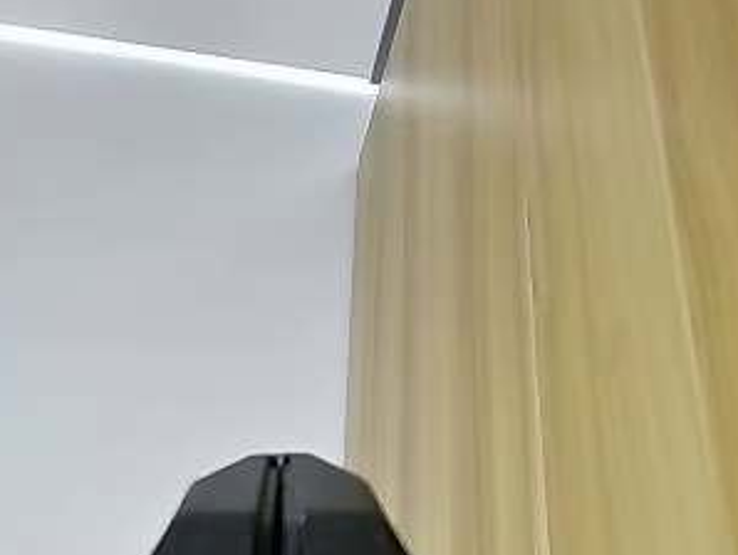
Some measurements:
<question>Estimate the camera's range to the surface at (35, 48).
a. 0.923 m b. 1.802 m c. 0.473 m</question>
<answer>a</answer>
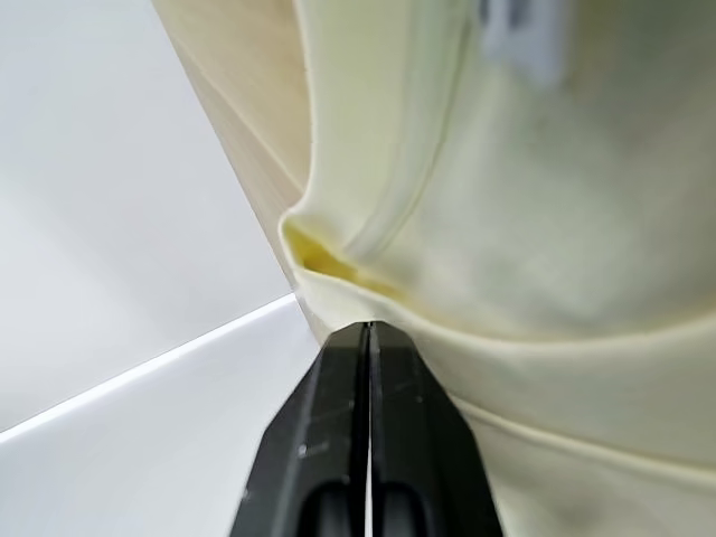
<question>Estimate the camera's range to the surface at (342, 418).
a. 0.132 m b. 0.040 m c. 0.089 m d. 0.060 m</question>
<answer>d</answer>
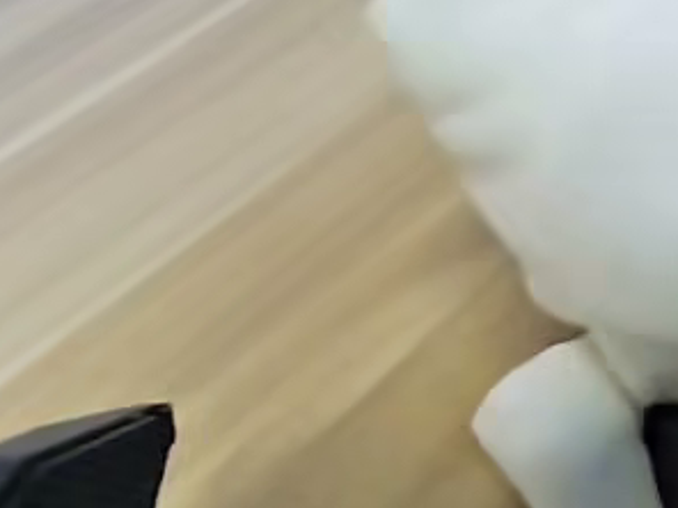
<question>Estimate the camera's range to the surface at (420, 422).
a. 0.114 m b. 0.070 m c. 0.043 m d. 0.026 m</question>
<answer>a</answer>
